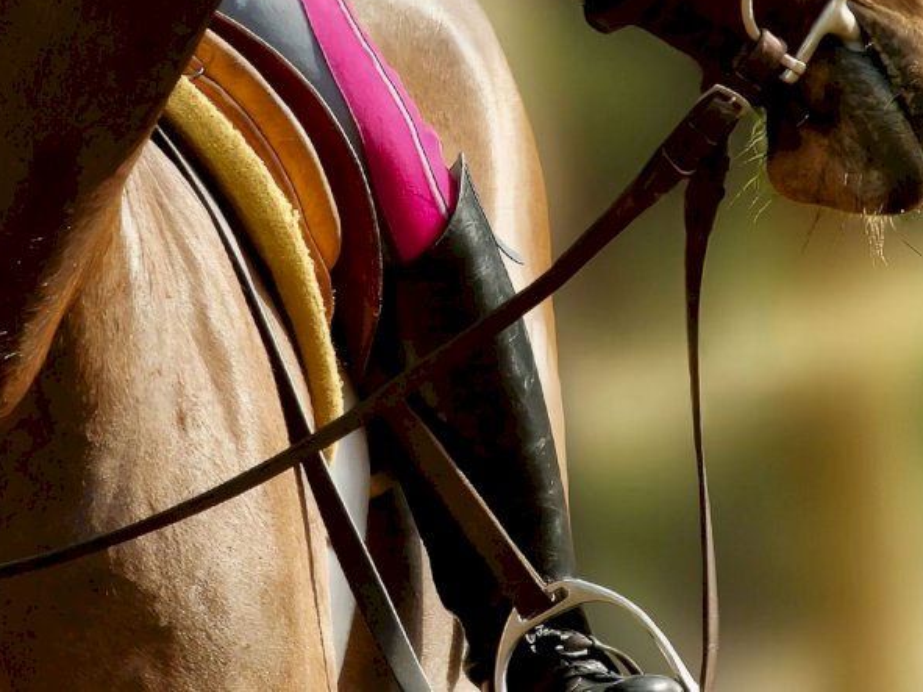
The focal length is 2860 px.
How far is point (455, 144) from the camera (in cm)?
301.7
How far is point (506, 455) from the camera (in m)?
2.709
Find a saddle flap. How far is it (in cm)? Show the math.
Position in the image: (344, 189)
Edges: (222, 14), (363, 374)
Size in pixels = √((363 − 222)² + (374 − 14)²) = 387 px
Physical size ≈ 34.0 cm
Distance from the camera = focal length × physical size / size in pixels = 2860 × 34.0 / 387 = 251.3 cm
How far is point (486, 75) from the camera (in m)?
3.103
